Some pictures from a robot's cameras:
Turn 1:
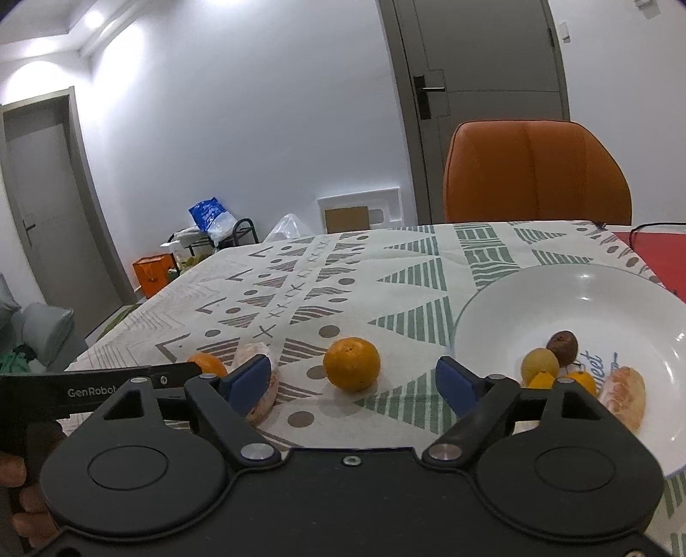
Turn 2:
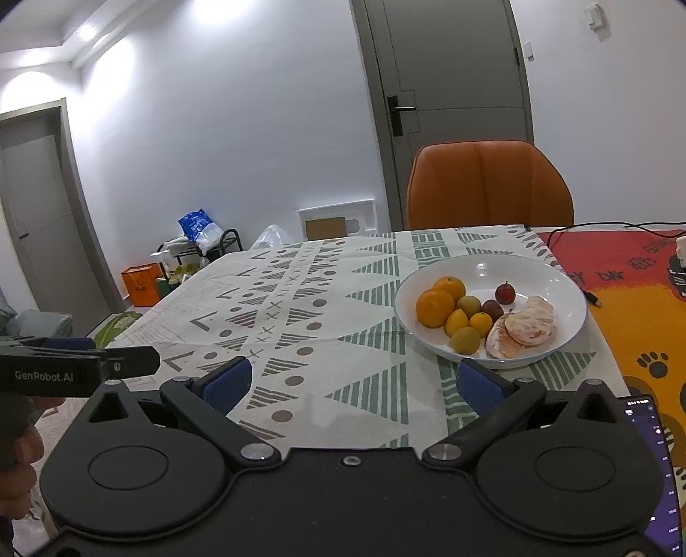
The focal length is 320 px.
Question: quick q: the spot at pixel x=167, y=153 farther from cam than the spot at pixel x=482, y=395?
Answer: yep

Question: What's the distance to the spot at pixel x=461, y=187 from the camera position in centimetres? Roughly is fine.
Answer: 80 centimeters

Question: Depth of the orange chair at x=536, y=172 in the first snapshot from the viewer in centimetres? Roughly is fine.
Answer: 63 centimeters

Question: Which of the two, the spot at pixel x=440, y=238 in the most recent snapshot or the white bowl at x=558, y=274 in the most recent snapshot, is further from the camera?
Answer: the spot at pixel x=440, y=238 in the most recent snapshot

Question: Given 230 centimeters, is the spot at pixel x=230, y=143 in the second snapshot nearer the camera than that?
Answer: yep

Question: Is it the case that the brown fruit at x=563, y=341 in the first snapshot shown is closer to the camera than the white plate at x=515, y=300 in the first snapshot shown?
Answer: yep

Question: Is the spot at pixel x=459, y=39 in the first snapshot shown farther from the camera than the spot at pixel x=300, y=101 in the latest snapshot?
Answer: nope

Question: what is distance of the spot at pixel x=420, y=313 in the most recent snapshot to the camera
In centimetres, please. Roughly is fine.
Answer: 33 centimeters

